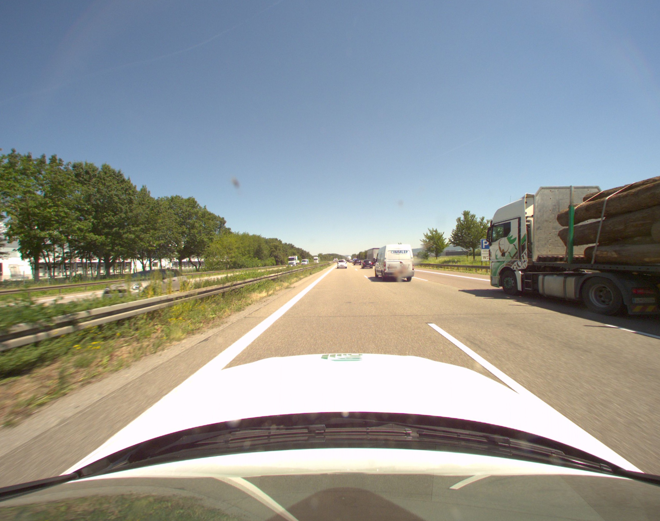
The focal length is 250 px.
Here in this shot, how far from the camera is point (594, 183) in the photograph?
7633 mm

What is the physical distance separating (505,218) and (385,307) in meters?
6.83

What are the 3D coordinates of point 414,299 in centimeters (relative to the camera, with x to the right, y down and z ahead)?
(302, 138, 898)

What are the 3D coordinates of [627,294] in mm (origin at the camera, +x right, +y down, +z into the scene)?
(7083, 807, 5833)

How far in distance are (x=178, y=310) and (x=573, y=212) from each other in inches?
464

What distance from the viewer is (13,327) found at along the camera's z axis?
11.3 feet

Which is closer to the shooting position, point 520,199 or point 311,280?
point 520,199

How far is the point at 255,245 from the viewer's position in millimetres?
79958

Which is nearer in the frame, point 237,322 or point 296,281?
point 237,322

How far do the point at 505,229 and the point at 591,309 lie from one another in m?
4.33

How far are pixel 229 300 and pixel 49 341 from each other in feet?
16.2

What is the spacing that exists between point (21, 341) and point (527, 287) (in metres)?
12.5

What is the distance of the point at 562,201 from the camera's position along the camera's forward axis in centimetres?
766

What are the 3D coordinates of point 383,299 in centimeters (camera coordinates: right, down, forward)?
(195, 139, 919)

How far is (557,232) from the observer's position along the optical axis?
7669mm

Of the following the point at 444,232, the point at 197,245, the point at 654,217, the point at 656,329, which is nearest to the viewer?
the point at 656,329

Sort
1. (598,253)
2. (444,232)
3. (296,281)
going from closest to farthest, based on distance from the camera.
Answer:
(598,253)
(296,281)
(444,232)

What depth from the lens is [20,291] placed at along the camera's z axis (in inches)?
159

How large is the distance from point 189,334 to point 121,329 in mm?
1164

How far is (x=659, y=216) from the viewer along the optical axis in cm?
541

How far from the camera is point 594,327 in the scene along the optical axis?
5.03 meters

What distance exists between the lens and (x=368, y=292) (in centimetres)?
1137

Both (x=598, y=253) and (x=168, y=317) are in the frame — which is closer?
(x=168, y=317)
